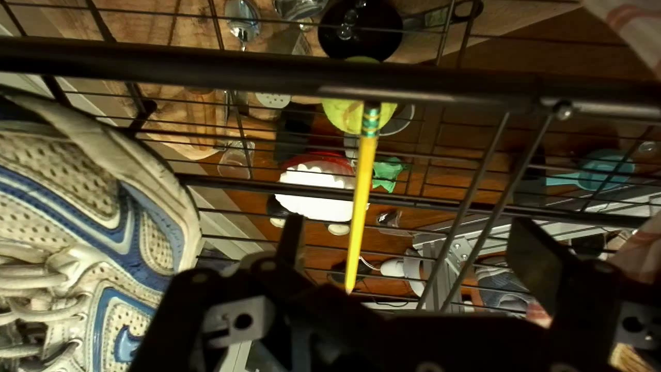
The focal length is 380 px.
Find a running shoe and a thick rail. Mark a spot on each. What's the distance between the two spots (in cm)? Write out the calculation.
Running shoe: at (92, 232), depth ~ 15.0 cm
Thick rail: at (258, 72), depth ~ 14.0 cm
Difference in the image plane ~ 9.1 cm
Depth difference = 15.0 - 14.0 = 1.0 cm
Distance = sqrt(difference in the image plane**2 + depth difference**2) = sqrt(9.1**2 + 1.0**2) = 9.2 cm
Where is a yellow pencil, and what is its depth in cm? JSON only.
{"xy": [362, 180], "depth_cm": 18.1}
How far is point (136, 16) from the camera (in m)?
0.458
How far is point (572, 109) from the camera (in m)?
0.134
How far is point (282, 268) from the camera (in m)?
0.114
